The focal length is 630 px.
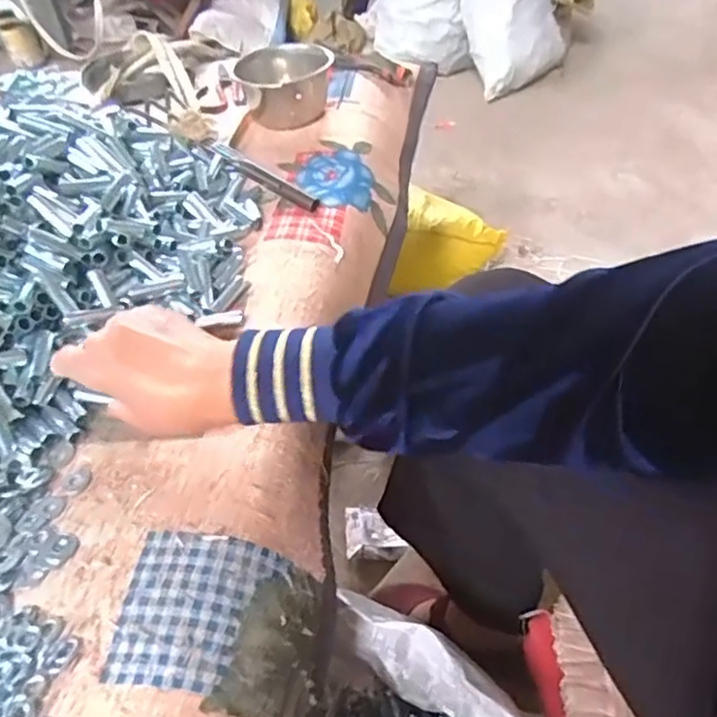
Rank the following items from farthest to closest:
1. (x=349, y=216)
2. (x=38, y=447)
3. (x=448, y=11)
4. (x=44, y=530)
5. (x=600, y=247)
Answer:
(x=448, y=11), (x=600, y=247), (x=349, y=216), (x=38, y=447), (x=44, y=530)

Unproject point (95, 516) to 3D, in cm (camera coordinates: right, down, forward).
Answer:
(-16.4, 9.9, 39.5)

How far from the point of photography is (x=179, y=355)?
15.30 inches

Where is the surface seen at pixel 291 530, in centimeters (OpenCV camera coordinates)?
(-4.3, 10.9, 40.1)

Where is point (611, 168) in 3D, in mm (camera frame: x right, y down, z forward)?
(678, -510, 1697)

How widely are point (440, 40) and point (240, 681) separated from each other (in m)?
2.18

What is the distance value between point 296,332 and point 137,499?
0.15 meters

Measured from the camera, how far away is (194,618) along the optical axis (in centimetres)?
33.7

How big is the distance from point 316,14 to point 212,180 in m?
2.00

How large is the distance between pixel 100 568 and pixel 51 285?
22.9 centimetres

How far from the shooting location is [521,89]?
2.09m

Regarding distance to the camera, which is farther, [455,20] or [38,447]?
[455,20]

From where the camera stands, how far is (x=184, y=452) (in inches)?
16.75

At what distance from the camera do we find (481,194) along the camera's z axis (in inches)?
65.24

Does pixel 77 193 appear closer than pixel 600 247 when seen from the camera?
Yes

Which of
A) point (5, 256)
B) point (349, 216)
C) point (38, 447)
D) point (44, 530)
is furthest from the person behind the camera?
point (349, 216)

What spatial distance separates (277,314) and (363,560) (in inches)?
19.98

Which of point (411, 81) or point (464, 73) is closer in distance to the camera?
point (411, 81)

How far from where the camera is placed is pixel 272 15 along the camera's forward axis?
229.8 cm

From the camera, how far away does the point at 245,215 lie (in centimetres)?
61.4

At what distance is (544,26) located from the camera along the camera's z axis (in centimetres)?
207.5

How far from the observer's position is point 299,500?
424 mm

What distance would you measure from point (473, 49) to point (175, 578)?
2.13 m
